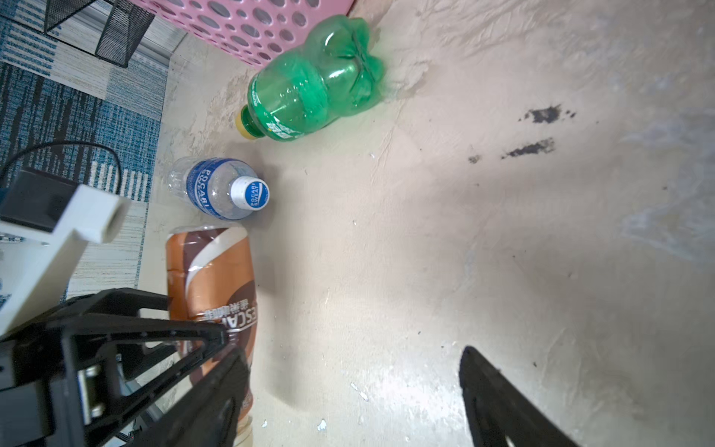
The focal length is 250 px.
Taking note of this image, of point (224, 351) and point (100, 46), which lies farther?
point (100, 46)

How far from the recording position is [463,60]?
16.5cm

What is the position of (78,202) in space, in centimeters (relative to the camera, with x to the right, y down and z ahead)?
(-16.4, -1.0, 15.0)

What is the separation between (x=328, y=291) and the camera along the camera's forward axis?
0.21 metres

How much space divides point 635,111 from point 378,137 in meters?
0.14

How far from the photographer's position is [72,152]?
0.54 metres

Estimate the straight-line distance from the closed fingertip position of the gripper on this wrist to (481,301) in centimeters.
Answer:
8.7

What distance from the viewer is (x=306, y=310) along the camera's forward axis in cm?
22.5

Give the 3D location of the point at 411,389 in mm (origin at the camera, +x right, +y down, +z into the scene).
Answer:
(37, 100, 160)

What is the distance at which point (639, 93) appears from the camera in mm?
113

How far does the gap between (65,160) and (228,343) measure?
0.66m

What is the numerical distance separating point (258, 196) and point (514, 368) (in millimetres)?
229

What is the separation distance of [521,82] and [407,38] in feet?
0.31

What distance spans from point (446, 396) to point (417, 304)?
1.96 inches

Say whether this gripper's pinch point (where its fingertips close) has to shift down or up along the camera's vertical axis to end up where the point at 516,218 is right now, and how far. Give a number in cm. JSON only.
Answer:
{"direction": "up", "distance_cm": 5.2}

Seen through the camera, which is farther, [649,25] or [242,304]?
[242,304]

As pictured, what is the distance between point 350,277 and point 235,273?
0.09m

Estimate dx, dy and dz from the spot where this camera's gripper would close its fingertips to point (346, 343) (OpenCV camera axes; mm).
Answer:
(-5, 38, 100)

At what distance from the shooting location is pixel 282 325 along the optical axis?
24.2cm

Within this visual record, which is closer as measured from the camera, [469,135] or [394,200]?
[469,135]

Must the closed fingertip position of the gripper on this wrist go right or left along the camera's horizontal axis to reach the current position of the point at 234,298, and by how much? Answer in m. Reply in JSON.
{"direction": "left", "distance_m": 0.088}

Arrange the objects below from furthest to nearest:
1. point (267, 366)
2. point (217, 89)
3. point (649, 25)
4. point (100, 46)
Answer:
point (100, 46) > point (217, 89) > point (267, 366) > point (649, 25)

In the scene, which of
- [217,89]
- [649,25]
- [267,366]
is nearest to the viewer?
[649,25]

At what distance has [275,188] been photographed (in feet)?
0.91

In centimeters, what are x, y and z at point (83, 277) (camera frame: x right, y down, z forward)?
(-59.0, 11.6, 55.0)

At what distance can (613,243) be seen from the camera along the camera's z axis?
11.2cm

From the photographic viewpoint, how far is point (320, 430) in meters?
0.20
